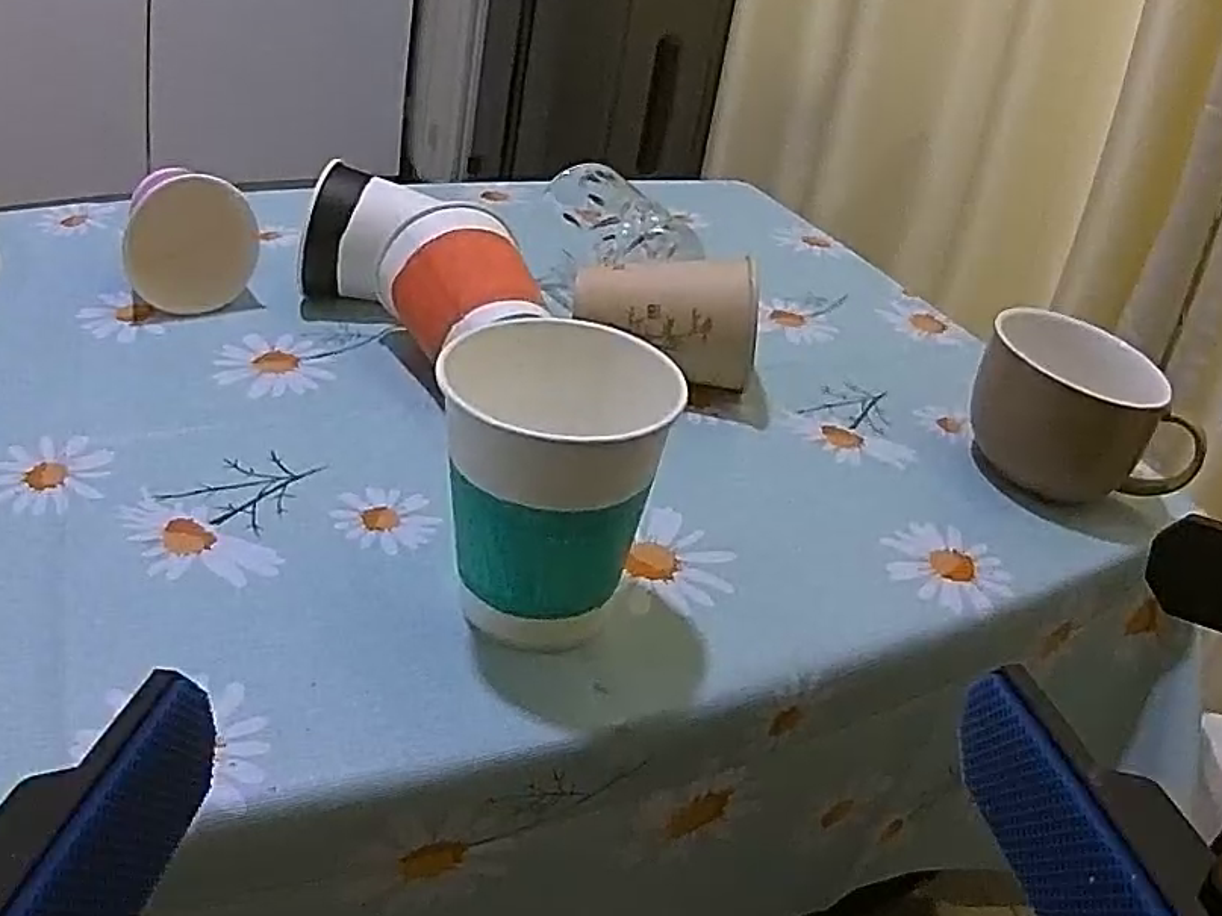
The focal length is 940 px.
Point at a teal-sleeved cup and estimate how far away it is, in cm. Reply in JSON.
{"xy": [533, 524], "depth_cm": 27.2}
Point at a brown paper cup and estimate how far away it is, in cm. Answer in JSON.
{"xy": [694, 312], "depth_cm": 43.8}
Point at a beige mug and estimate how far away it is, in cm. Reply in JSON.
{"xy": [1063, 408], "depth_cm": 39.4}
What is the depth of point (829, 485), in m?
0.418
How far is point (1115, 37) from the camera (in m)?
0.893
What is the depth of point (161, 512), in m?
0.332
